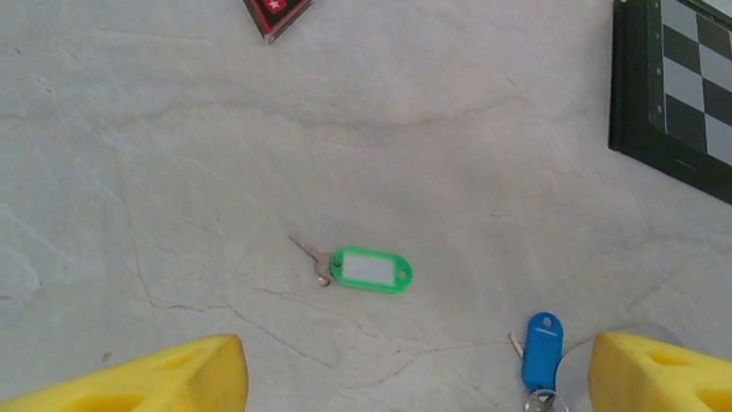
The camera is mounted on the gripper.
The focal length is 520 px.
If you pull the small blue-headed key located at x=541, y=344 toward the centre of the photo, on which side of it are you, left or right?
left

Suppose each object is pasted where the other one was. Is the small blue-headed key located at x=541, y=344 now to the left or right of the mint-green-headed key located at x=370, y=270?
left

